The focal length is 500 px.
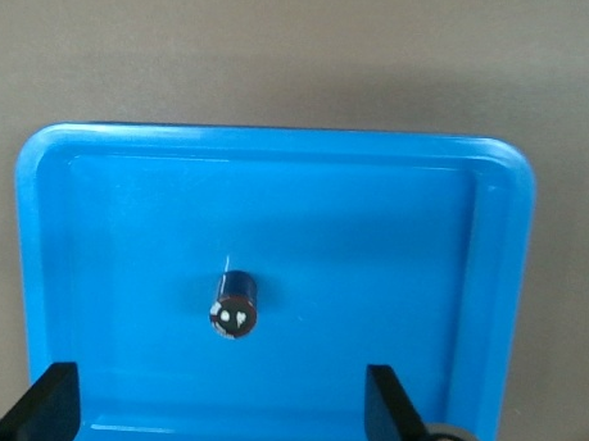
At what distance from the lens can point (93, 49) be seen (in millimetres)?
316

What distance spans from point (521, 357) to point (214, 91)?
0.994 ft

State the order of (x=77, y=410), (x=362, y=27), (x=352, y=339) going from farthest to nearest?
1. (x=352, y=339)
2. (x=362, y=27)
3. (x=77, y=410)

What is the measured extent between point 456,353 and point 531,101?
0.620ft

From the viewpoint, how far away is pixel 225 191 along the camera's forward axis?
0.34m

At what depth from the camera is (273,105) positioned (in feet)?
1.10

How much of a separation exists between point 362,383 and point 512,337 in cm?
11.8

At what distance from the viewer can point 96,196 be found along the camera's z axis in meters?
0.34

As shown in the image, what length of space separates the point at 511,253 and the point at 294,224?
14.6 cm

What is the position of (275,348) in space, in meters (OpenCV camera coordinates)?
(-0.015, 0.096, 0.378)

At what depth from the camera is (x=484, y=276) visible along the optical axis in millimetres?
360

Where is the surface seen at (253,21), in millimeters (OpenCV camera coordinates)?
(-27, -131, 320)

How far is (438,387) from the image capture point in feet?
1.30

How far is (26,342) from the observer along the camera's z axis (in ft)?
1.20

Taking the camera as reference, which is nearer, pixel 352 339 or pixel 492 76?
pixel 492 76

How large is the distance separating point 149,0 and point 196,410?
11.90 inches

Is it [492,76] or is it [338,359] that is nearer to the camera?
[492,76]

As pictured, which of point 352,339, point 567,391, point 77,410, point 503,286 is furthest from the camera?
point 567,391

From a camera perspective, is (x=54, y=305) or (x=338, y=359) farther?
(x=338, y=359)

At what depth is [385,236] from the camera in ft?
1.19

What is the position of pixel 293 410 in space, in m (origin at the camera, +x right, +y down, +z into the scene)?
(-0.002, 0.149, 0.393)

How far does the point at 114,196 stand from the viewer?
0.34 metres

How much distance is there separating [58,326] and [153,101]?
17.4 cm
